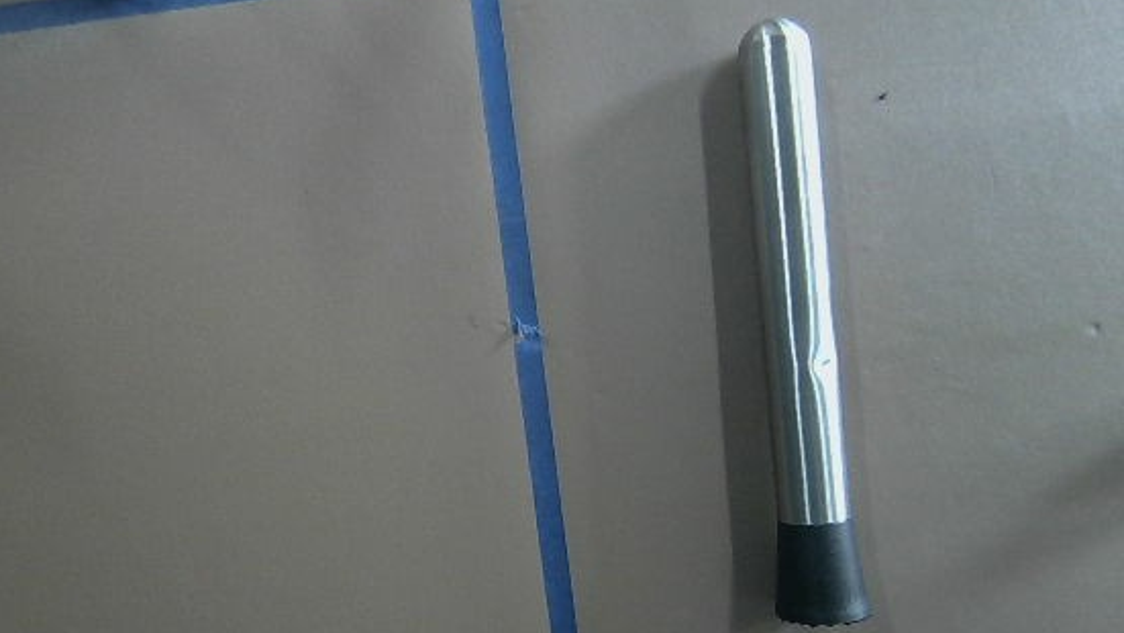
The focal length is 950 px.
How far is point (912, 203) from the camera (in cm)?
34.2
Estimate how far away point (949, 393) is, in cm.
34.7
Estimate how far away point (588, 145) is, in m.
0.34
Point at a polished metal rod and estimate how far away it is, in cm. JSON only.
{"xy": [823, 591], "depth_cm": 32.9}
